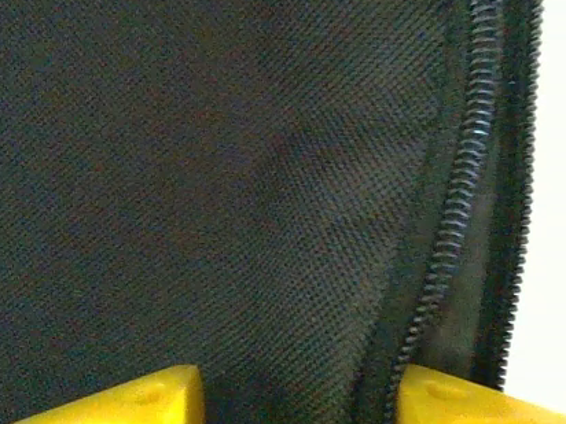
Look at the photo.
Along the viewing direction, how far away is pixel [254, 286]? Round it.
About 11 cm
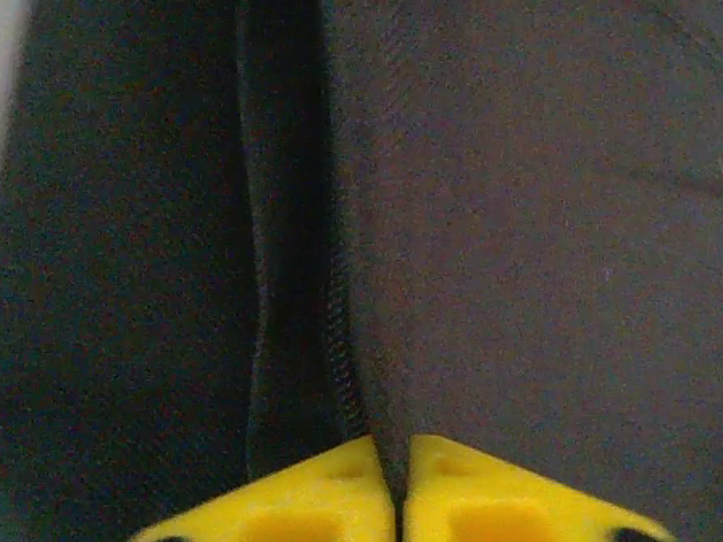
Along the viewing direction, how far away is pixel [625, 62]? Round it.
About 18 cm
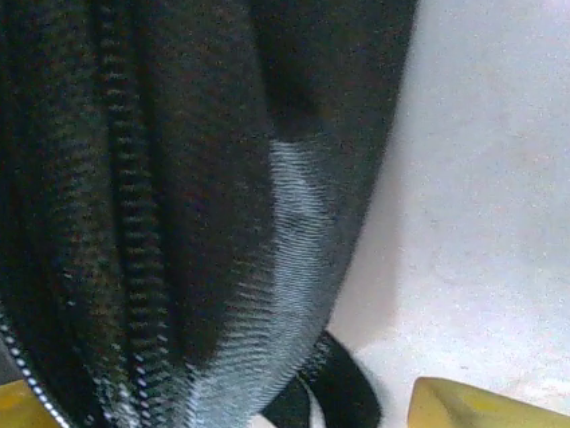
Along the viewing direction, how far away is pixel [348, 97]? Round it.
About 10 cm
